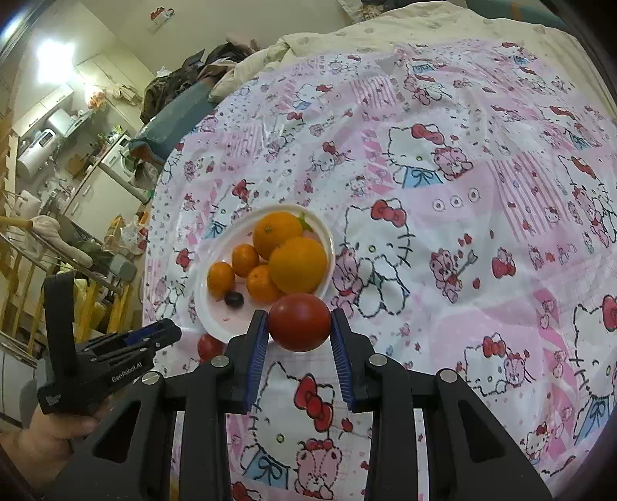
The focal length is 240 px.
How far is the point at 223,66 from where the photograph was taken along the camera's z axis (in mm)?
681

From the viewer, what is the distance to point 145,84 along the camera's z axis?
6.568ft

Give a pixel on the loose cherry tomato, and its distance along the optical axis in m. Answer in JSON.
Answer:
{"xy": [210, 347], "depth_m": 0.261}

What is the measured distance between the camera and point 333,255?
0.249 m

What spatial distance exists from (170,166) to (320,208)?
0.412 metres

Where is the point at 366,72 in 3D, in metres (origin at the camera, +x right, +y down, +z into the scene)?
(0.141, -0.385, 0.373)

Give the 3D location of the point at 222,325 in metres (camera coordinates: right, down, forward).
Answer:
(-0.094, 0.084, 0.274)

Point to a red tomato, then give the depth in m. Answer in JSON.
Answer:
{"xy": [299, 321], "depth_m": 0.107}

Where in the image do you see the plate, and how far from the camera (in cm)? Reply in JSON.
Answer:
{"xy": [204, 308], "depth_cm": 29.2}

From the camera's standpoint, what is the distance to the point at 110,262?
1.714 m

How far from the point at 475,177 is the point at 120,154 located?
302.1cm

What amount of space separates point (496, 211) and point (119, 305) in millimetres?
1732

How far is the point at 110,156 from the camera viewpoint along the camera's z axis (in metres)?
1.842

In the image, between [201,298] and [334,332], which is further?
[201,298]

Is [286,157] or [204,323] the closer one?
[204,323]

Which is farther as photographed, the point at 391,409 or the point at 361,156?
the point at 361,156

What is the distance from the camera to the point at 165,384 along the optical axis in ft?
0.208

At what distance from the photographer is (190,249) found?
0.383 meters

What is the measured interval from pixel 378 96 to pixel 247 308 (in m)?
0.430

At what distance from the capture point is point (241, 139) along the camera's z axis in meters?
0.497
